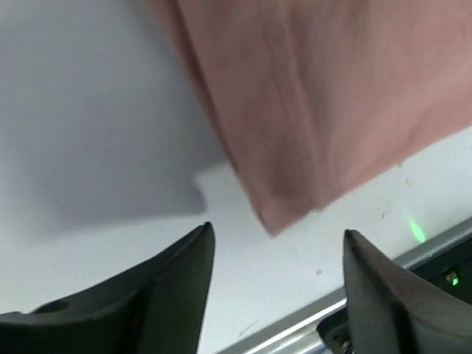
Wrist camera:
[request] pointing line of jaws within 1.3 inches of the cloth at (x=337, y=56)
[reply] No.
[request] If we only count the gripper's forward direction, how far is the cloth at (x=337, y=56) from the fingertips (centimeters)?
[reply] 3.5 centimeters.
